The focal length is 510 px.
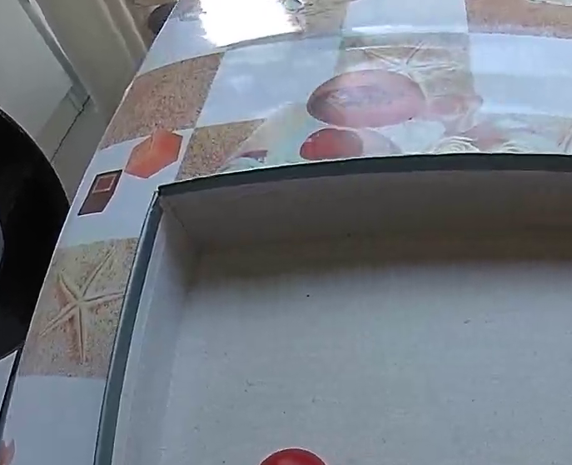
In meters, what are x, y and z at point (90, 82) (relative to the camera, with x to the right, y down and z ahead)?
(-0.444, -0.354, 1.076)

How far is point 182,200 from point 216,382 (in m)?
0.07

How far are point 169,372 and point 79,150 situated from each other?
119.1cm

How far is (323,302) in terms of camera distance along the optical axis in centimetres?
17.3

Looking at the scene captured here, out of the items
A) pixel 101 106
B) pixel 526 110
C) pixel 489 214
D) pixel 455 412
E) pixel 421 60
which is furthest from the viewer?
pixel 101 106

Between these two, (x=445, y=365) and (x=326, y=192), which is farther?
(x=326, y=192)

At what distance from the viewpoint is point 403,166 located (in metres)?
0.16

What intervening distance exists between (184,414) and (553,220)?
14.4cm

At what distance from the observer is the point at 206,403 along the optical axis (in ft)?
0.54

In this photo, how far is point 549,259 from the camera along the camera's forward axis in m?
0.16

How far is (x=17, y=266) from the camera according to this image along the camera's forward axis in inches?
21.48

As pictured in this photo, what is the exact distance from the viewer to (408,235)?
17.9 centimetres

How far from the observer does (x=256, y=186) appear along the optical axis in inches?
6.92

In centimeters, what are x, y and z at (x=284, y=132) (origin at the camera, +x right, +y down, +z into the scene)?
(-0.2, -4.6, 23.3)

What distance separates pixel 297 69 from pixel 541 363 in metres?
0.19

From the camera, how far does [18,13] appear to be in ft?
3.37

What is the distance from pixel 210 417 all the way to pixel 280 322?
40mm

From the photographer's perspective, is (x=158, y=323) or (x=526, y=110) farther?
(x=526, y=110)

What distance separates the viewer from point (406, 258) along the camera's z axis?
174 mm

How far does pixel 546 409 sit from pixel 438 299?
1.99 inches

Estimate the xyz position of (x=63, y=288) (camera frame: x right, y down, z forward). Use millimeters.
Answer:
(-102, 20, 219)

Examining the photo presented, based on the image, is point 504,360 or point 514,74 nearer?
point 504,360

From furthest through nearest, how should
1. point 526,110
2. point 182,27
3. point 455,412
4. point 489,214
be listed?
point 182,27 → point 526,110 → point 489,214 → point 455,412
